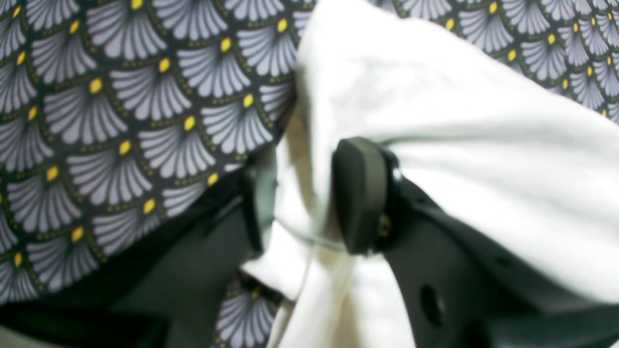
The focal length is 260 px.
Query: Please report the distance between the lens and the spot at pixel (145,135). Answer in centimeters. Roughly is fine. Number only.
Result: 11
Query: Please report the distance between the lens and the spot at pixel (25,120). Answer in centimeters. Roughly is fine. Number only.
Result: 10
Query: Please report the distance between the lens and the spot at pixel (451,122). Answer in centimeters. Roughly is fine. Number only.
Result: 12
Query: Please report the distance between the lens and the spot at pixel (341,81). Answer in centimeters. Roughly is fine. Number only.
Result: 12
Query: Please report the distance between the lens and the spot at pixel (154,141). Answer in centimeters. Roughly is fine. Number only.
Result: 11
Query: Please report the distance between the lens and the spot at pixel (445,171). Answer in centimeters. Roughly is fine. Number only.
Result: 12
